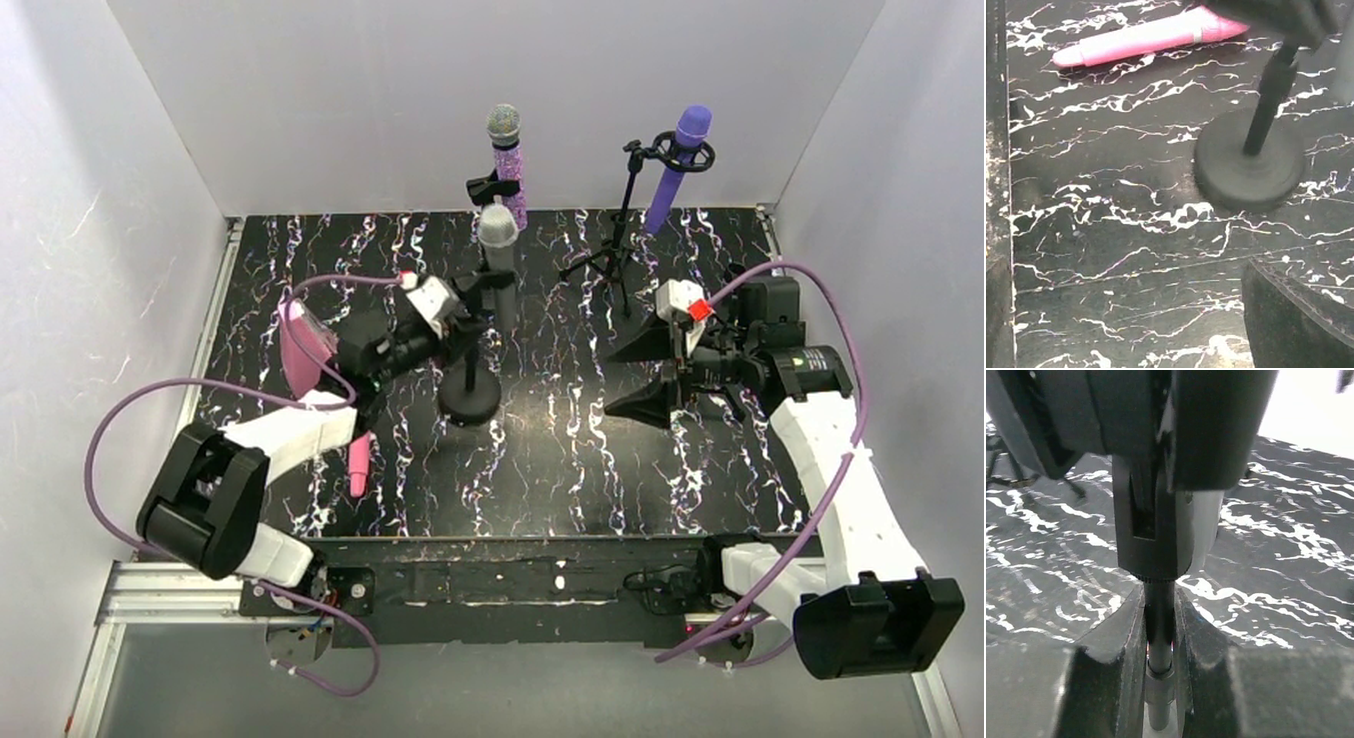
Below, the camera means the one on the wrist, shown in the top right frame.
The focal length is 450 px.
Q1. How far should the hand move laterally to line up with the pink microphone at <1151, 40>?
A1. Right: 2.7 cm

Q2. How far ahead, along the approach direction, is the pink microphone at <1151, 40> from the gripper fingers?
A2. Roughly 40.6 cm

